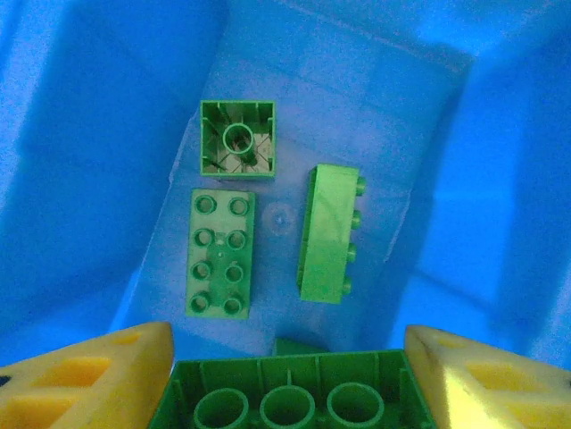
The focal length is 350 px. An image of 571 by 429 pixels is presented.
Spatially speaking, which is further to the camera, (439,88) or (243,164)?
(439,88)

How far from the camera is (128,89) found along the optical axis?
117 millimetres

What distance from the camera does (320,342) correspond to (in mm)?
194

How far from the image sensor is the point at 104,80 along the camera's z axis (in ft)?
0.34

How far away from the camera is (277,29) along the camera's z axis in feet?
0.61

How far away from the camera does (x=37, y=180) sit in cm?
9.0

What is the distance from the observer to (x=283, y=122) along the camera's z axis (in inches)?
7.45

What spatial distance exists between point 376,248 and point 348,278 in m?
0.03

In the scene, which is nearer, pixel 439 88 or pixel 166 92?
pixel 166 92

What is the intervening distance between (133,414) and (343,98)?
0.17 metres

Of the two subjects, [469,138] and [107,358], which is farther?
[469,138]

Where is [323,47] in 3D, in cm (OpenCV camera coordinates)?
(2.1, -8.9, 18.7)

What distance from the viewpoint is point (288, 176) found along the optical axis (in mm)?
191

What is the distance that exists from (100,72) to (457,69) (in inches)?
6.65

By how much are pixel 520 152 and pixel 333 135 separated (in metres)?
0.09

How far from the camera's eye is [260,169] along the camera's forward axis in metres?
0.17

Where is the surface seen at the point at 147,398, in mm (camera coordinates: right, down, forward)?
(-29, 39, 75)
